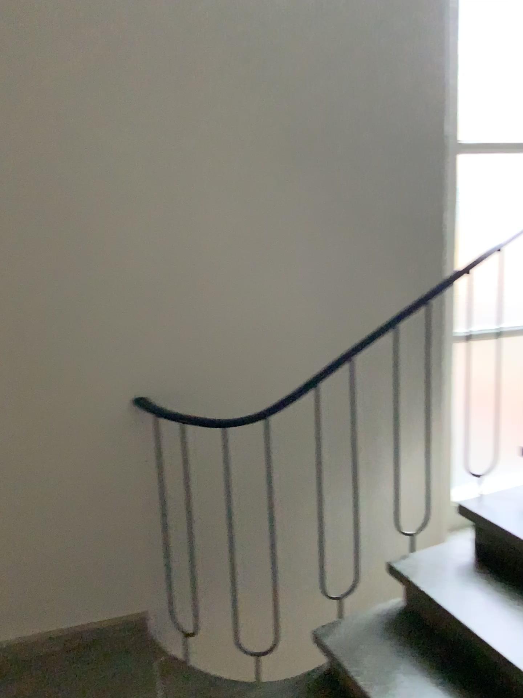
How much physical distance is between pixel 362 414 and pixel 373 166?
0.98 m

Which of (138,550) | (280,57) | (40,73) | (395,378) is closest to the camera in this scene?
(40,73)

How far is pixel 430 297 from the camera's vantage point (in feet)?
7.71

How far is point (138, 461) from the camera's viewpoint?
2.15 metres

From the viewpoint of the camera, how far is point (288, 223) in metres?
2.15

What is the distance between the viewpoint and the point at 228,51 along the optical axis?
1982 millimetres

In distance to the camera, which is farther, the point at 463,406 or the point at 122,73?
the point at 463,406

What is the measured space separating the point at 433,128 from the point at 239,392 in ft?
4.13

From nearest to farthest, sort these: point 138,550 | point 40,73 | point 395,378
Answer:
point 40,73 → point 138,550 → point 395,378

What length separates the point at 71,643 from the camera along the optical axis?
7.02 feet

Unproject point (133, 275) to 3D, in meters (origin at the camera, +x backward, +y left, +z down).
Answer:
(-2.03, 0.44, -0.23)

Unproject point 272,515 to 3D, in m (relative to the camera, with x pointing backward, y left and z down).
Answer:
(-2.33, -0.05, 0.70)

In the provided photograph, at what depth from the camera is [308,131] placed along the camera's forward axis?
211 cm

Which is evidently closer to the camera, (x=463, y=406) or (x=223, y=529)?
(x=463, y=406)

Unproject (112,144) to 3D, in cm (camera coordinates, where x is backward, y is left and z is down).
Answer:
(-193, 49, -65)

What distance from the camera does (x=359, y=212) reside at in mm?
2221

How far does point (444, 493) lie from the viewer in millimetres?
2252

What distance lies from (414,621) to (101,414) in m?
1.30

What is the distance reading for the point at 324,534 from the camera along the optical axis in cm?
241

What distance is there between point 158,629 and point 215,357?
1.10m

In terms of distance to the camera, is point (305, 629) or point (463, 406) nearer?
point (463, 406)

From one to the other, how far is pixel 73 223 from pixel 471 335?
4.74 feet

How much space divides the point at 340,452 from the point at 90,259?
1.23 m
